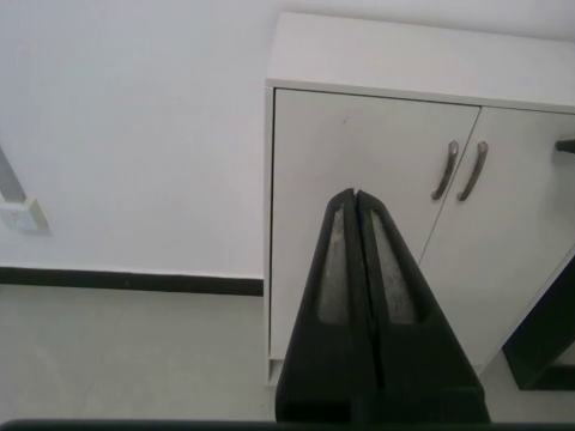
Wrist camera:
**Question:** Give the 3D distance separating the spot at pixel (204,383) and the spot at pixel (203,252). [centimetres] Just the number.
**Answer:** 35.6

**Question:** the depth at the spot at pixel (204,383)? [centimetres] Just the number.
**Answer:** 106.5

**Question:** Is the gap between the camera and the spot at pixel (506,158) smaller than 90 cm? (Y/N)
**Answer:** Y.

